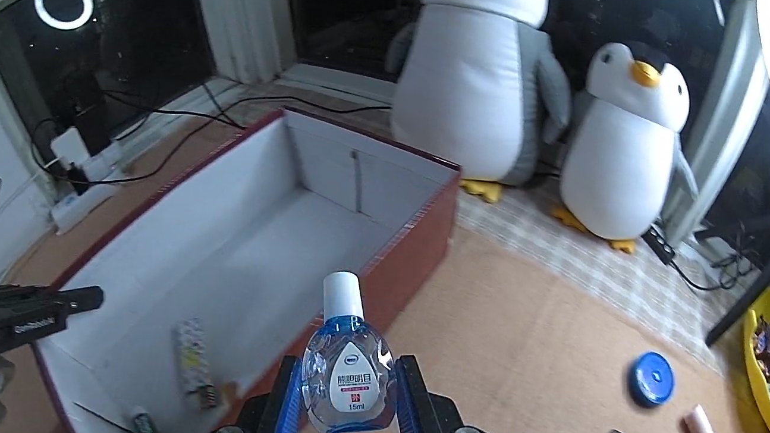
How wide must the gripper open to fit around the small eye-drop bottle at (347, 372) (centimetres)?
For the small eye-drop bottle at (347, 372), the width is 2.7 centimetres.
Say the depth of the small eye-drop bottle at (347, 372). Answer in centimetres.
The small eye-drop bottle at (347, 372) sits 10.9 centimetres from the camera.
